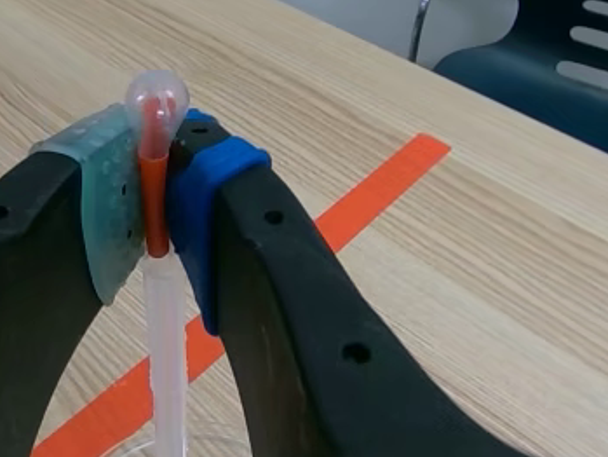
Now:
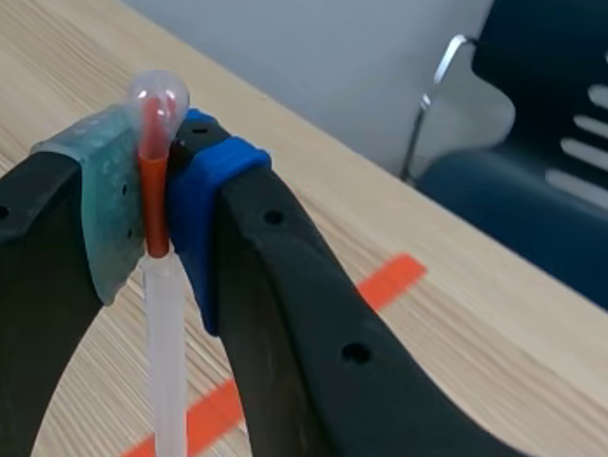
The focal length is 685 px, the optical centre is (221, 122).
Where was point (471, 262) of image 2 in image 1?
[497, 137]
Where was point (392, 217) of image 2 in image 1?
[407, 99]
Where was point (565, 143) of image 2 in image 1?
[574, 32]
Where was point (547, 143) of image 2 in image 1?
[556, 34]
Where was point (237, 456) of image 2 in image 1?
hidden
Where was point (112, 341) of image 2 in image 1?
hidden
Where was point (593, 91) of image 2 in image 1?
out of view
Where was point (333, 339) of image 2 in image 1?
on the gripper
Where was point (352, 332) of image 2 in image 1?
on the gripper
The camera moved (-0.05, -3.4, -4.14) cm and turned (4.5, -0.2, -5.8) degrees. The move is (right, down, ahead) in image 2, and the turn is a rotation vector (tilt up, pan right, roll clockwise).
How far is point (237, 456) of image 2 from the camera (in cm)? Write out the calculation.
In image 1: hidden, so can't triangulate
Estimated depth ≈ 30.3 cm
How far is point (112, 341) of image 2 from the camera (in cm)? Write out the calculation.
In image 1: hidden, so can't triangulate
Estimated depth ≈ 34.4 cm
